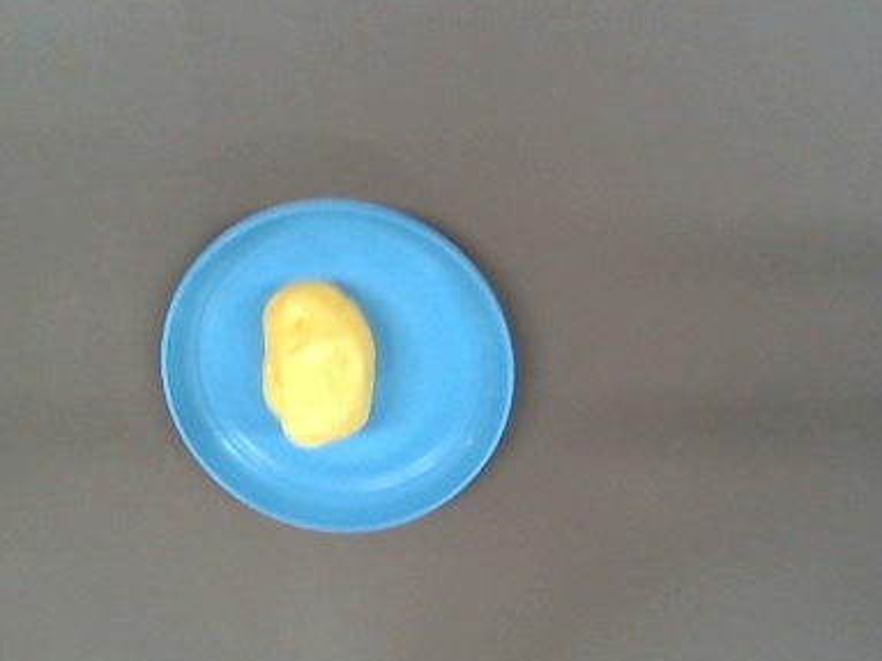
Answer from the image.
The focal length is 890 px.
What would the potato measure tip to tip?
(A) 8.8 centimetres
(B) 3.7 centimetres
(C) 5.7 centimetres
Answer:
(A) 8.8 centimetres
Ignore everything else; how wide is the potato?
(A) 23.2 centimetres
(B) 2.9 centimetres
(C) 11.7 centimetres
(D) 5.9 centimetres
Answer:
(D) 5.9 centimetres
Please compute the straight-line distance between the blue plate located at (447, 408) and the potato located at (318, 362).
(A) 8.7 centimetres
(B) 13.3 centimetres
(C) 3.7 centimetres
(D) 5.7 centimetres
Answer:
(A) 8.7 centimetres
